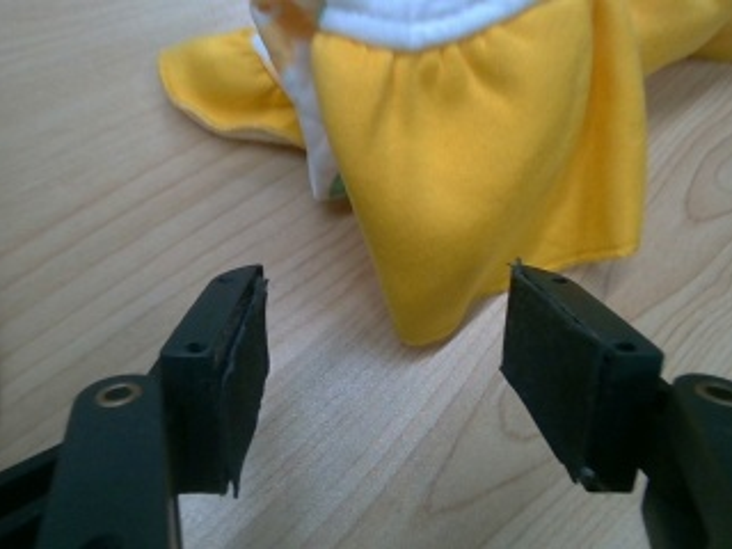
Camera distance of pixel column 481, row 341? Answer in inches. Format: JSON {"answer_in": 5.5}
How far is pixel column 271, row 229 from me, looking through this camera? Answer in inches. Format: JSON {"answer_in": 6.0}
Work out which of pixel column 280, row 131 and pixel column 504, row 152 is closer to the camera. Format: JSON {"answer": "pixel column 504, row 152"}
how far is it pixel column 600, row 136 to pixel column 481, row 341
Answer in inches. Format: JSON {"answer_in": 2.6}
Length of the straight line joining pixel column 204, row 465 and pixel column 280, row 131? Answer in inches. Format: JSON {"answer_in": 4.6}
